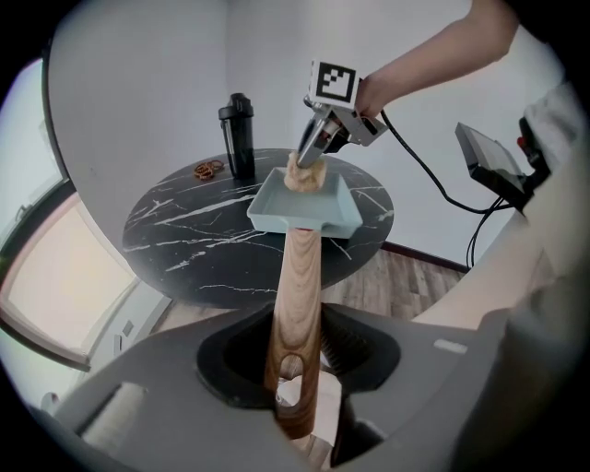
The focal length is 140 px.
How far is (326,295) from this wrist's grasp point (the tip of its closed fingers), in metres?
0.786

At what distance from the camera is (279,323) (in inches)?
3.12

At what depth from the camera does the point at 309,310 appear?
8.6 centimetres

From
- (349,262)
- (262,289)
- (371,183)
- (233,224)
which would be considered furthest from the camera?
(371,183)

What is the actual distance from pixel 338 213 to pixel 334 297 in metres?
0.705

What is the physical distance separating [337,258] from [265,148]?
748 mm

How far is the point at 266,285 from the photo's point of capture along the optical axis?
0.498ft

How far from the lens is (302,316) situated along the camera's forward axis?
8.3 cm

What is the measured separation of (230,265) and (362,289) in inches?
35.51

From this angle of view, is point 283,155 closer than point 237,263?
No

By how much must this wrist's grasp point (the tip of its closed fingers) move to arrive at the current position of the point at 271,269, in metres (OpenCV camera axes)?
(-0.037, -0.012, 0.057)

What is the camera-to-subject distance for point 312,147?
22.4 centimetres

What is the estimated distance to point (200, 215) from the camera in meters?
0.242

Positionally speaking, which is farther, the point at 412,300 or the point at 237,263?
the point at 412,300

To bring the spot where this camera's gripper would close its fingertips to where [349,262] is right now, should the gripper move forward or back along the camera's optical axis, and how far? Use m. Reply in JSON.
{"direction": "forward", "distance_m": 0.069}

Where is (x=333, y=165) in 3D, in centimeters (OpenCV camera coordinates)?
(14.4, -26.7, 48.3)

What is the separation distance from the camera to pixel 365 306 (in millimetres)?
744

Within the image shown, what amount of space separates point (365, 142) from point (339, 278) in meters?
0.243

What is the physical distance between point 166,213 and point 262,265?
0.275m

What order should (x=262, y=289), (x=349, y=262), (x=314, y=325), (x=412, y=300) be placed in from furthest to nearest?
(x=412, y=300), (x=349, y=262), (x=262, y=289), (x=314, y=325)

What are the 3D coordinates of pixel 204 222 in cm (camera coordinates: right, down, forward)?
(-16.5, -2.4, 22.7)

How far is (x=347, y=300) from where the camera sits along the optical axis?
776 millimetres

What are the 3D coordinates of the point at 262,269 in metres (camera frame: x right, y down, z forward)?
(-0.040, 0.042, 0.166)

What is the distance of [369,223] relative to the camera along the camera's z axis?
0.787 feet

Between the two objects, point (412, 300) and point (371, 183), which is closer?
point (371, 183)

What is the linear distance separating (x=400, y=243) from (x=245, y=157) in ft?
4.015

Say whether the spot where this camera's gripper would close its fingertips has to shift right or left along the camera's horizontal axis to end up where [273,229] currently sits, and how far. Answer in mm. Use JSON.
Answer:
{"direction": "left", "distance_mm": 40}
